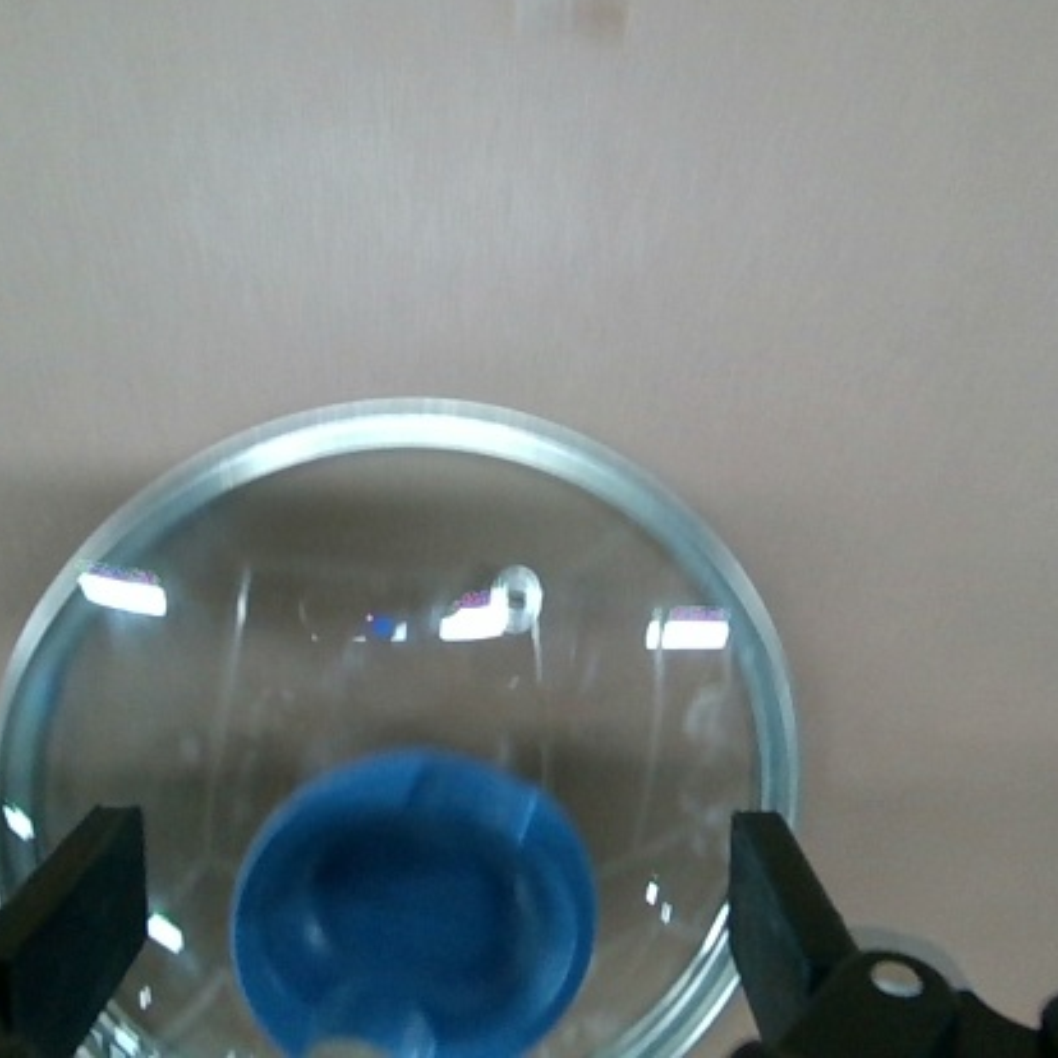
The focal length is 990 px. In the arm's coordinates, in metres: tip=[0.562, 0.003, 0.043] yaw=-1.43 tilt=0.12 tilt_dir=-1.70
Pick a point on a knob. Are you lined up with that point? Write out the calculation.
Knob: at (415, 900)
Where the gripper would land: (437, 792)
Gap right in the picture ≈ -0.005 m
Gap up in the picture ≈ -0.020 m
Picture right, in the arm's axes = (cos(yaw), sin(yaw)) = (cos(-1.43), sin(-1.43)) = (0.140, -0.990)
Picture up, in the arm's axes = (-sin(yaw), cos(yaw)) = (0.990, 0.140)
Move = gap right · picture right + gap up · picture up = -0.005 · (0.140, -0.990) + (-0.020) · (0.990, 0.140) = (-0.021, 0.002) m
Goal = tip + move = (0.562, 0.003) + (-0.021, 0.002) = (0.541, 0.005) m
Length of the move = √((-0.021)² + 0.002²) = 0.021 m
Lined up (within 0.02 m)? 0.021 ≥ 0.02, so no
